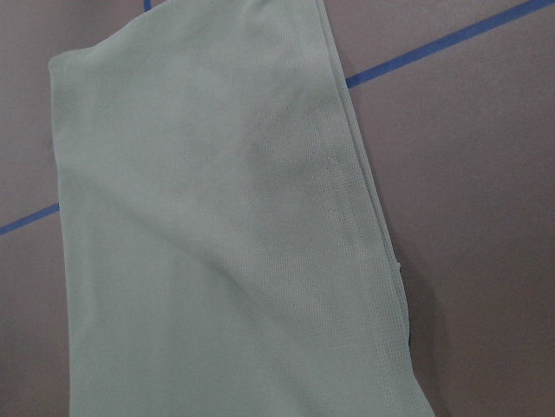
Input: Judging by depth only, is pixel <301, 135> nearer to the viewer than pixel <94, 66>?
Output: yes
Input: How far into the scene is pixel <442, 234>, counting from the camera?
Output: 291 mm or so.
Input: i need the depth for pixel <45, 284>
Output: Maybe 453 mm.
